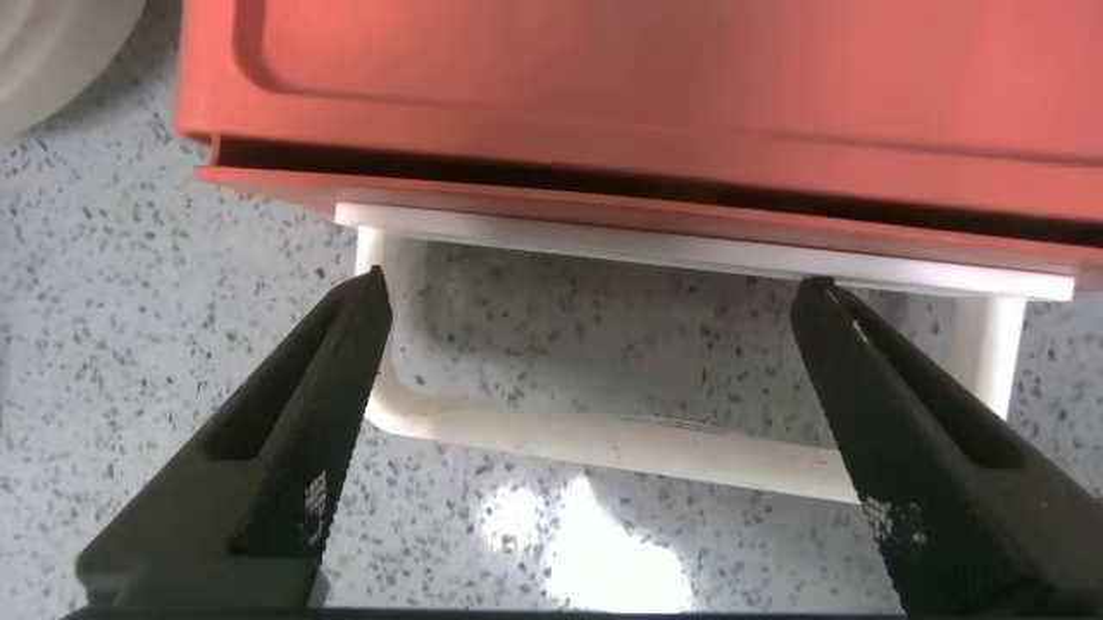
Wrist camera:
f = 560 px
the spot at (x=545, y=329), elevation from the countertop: 0 centimetres.
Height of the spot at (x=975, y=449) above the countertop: 9 centimetres.
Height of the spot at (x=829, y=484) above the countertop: 4 centimetres.
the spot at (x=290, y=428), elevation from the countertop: 10 centimetres.
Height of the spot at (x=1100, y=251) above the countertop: 7 centimetres.
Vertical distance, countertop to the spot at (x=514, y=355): 0 centimetres.
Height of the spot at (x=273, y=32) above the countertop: 8 centimetres.
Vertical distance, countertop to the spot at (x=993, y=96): 8 centimetres.
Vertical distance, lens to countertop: 17 centimetres.
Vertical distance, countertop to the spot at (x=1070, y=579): 11 centimetres.
